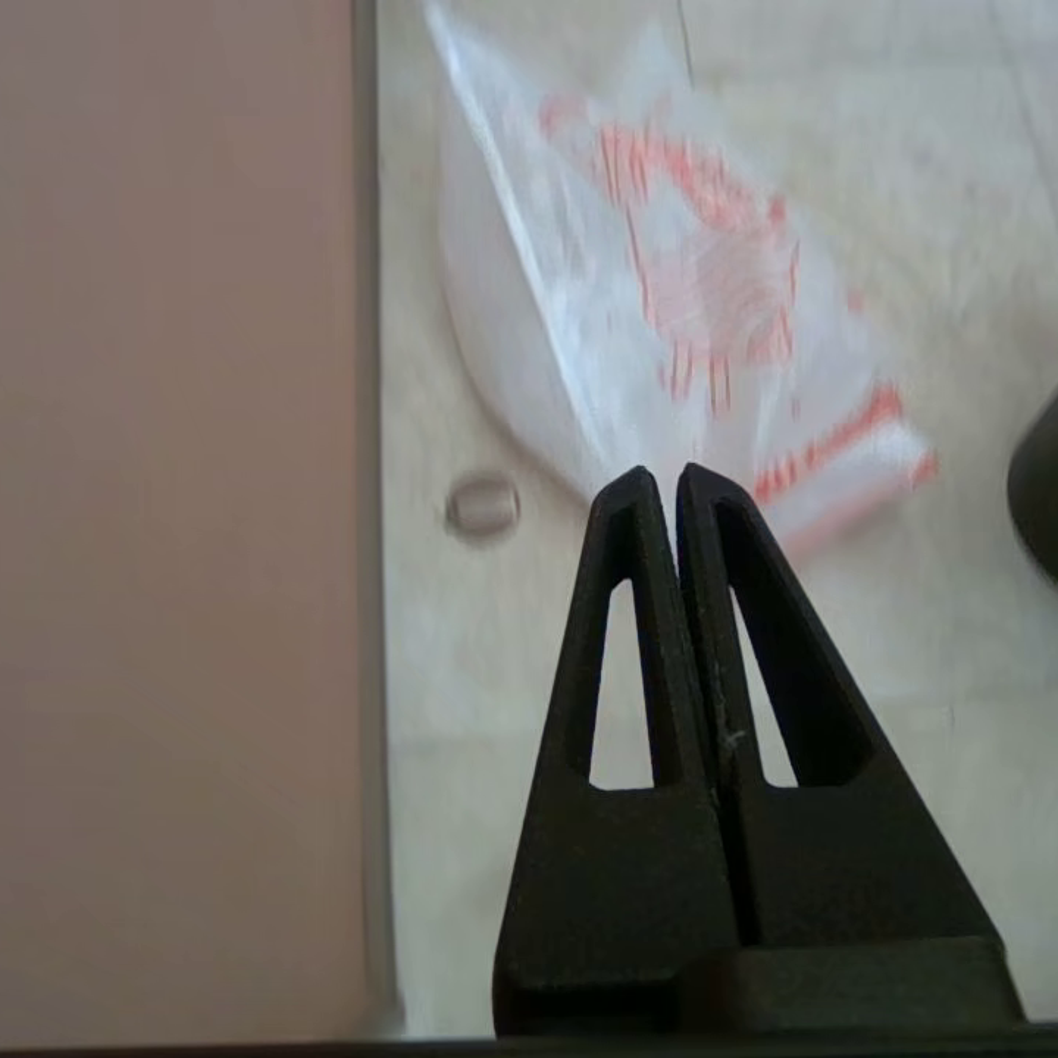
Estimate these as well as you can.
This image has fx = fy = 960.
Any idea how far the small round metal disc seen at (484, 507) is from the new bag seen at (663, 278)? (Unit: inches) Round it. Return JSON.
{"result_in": 9}

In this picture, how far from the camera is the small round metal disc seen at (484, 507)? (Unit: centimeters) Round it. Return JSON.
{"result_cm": 76}

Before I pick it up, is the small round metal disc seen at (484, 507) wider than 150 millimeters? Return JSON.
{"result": false}

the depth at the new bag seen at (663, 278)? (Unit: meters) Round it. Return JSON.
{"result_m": 0.72}

